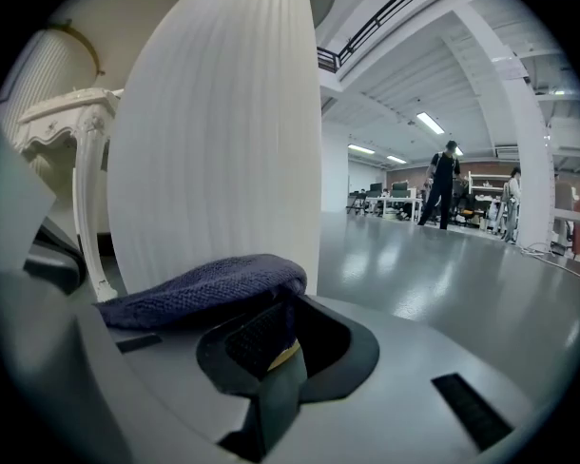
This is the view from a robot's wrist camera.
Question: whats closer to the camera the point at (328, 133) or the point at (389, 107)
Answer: The point at (389, 107).

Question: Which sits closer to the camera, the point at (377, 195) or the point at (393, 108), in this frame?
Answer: The point at (393, 108).

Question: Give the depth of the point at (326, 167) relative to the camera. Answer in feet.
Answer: About 12.0 feet.

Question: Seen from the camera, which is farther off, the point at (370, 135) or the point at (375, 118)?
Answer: The point at (370, 135).

